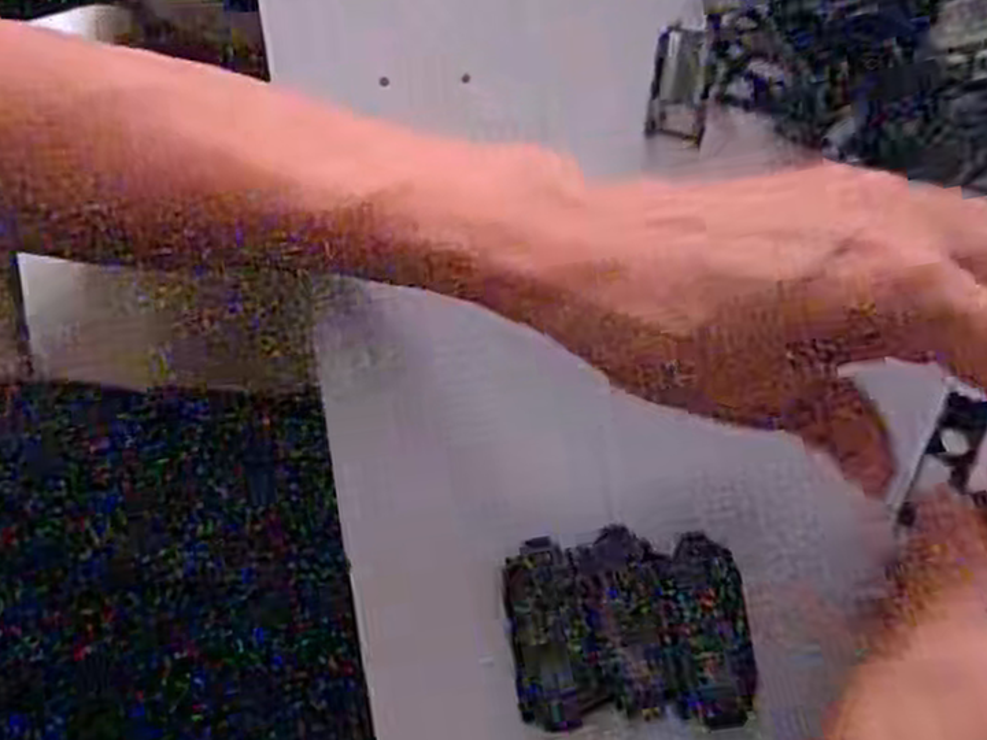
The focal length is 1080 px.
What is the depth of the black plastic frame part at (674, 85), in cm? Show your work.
Endpoints: (689, 26), (673, 138)
True size ≈ 3.7 cm
Size in pixels = √((689 - 673)² + (138 - 26)²) = 113 px
Depth = focal length · true size / size in pixels = 1080 · 3.7 / 113 = 35.4 cm
